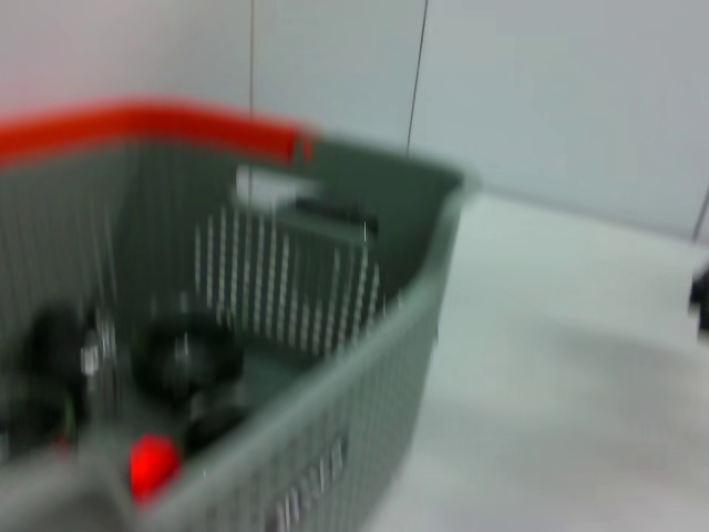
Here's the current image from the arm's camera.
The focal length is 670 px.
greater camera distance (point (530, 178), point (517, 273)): Point (530, 178).
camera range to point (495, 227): 81 cm.
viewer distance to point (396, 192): 39 cm.
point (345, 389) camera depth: 26 cm.
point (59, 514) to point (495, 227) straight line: 72 cm.
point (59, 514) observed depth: 14 cm.
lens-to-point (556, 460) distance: 44 cm.
